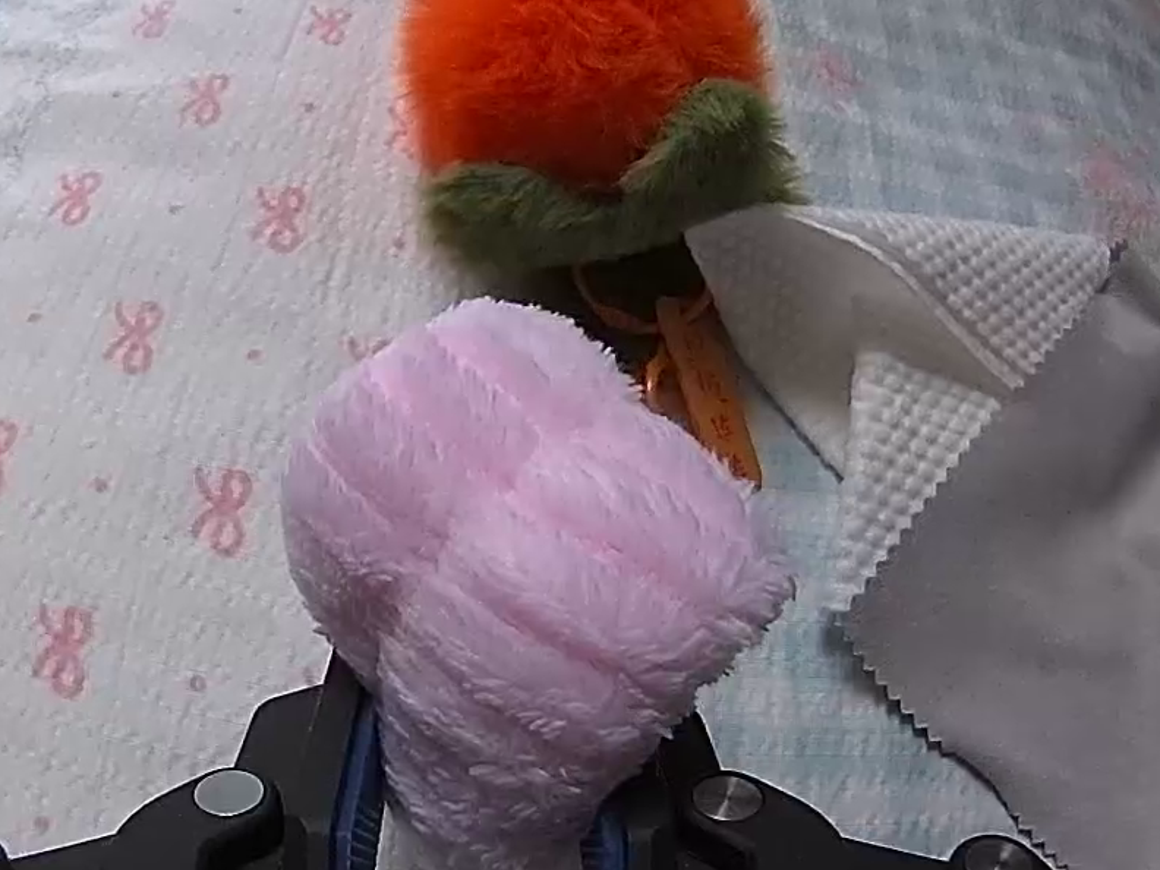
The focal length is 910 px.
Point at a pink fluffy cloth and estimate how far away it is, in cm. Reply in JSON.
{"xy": [516, 549], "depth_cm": 7.9}
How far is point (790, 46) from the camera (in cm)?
21.7
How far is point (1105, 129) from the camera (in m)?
0.22
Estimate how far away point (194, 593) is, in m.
0.14
